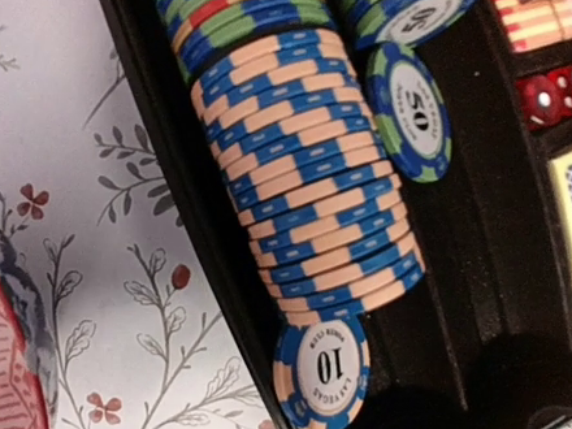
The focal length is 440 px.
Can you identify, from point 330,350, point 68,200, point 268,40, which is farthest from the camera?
point 68,200

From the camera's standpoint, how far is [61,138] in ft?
0.42

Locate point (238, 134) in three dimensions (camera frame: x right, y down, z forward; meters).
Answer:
(-0.010, -0.017, 0.092)

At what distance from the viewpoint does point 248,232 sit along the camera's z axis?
0.331ft

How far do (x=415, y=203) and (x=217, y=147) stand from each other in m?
0.06

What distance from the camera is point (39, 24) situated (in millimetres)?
123

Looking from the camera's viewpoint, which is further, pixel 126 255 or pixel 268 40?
pixel 126 255

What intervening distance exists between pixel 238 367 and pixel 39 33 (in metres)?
0.13

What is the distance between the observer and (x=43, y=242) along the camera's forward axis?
0.427 ft

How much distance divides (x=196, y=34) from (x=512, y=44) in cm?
8.9

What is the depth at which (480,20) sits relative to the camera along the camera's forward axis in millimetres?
112

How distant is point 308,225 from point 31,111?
0.10 meters

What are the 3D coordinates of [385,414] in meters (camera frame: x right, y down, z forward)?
(0.033, 0.064, 0.131)

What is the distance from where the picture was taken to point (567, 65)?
11.9 centimetres

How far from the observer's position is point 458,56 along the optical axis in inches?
4.76

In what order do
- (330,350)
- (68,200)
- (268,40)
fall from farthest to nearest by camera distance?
(68,200) > (330,350) > (268,40)

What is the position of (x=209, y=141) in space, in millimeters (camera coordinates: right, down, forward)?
(-17, -17, 100)

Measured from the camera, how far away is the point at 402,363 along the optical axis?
13.3 cm

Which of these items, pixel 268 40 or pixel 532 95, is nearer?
pixel 268 40

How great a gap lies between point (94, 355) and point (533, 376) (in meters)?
0.15

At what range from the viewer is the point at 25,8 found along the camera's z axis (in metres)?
0.12

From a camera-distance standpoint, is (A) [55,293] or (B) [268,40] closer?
(B) [268,40]

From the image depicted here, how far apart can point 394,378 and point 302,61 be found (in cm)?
10.1
